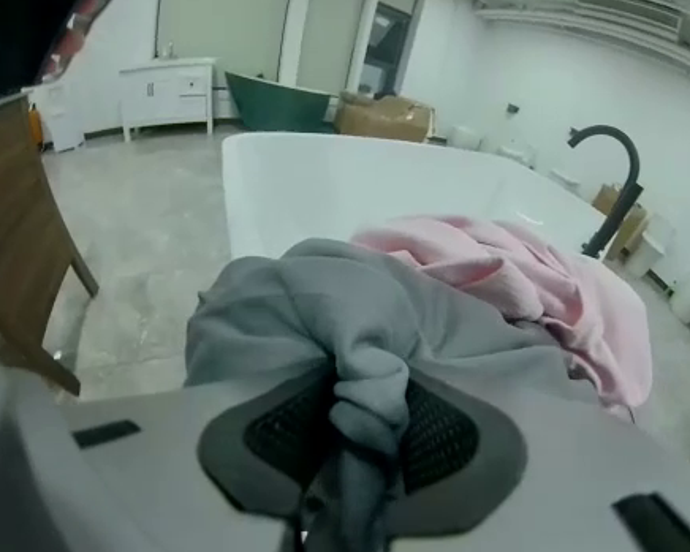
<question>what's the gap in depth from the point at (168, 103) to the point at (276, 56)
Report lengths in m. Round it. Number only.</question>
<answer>0.5</answer>
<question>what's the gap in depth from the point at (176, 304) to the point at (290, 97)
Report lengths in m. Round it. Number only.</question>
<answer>1.3</answer>
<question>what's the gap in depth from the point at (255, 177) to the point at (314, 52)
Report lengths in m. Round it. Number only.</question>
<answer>1.8</answer>
